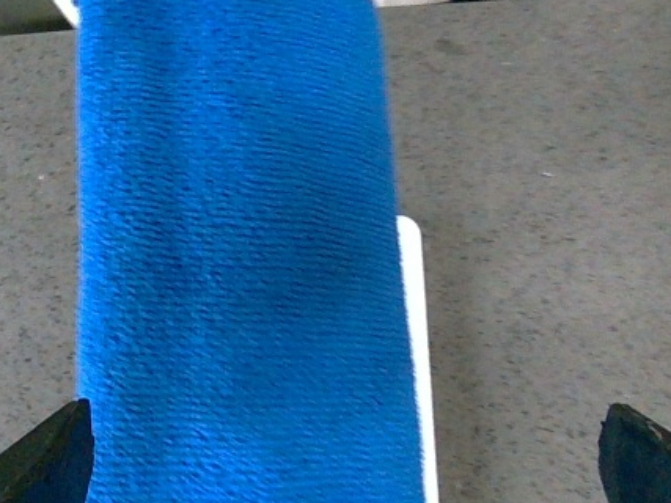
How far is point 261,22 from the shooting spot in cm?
18.7

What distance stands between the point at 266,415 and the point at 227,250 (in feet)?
0.15

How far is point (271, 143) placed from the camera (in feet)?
0.58

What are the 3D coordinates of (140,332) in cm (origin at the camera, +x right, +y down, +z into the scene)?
(-5.0, 2.1, 15.6)

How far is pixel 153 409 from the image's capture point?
0.499 feet

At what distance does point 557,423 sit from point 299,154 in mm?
200

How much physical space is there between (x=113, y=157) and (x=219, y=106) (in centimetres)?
3.3

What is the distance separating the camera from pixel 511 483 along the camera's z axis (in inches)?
11.57

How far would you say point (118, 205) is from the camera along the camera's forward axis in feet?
0.54

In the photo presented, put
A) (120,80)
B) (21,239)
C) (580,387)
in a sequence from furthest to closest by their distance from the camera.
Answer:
(21,239) → (580,387) → (120,80)

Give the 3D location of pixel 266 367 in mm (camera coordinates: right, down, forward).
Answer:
(-18, 30, 163)

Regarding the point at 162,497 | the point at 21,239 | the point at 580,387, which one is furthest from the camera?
the point at 21,239

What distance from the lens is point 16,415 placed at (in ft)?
1.00

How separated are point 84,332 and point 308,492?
7.1 cm

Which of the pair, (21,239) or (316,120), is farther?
(21,239)

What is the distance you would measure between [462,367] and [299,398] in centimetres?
16.3

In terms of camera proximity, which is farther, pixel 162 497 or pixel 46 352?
pixel 46 352

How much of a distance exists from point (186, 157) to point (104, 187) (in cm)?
2.3

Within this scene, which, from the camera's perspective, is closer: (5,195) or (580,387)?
(580,387)

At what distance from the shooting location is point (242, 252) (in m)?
0.17

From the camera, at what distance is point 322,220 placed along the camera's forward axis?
0.585ft

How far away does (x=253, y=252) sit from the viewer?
0.17 metres

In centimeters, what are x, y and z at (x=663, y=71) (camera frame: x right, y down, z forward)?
(17.3, -9.4, 35.2)
